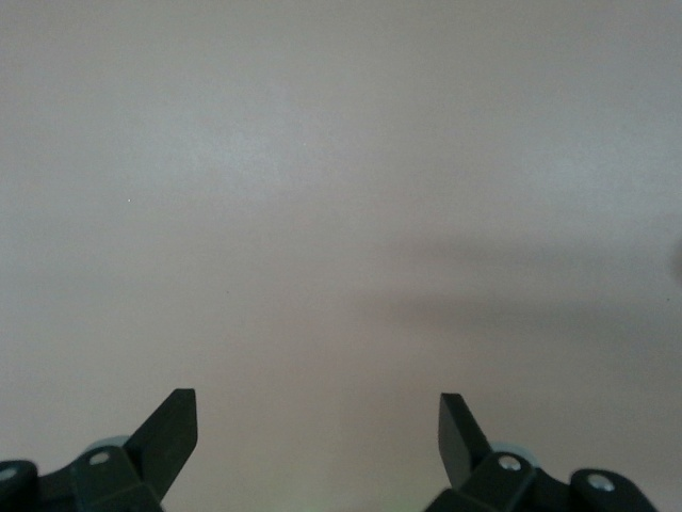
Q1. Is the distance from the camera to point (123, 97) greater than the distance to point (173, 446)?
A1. Yes

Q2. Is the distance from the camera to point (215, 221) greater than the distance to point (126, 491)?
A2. Yes

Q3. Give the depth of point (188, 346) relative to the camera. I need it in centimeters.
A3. 67.0cm

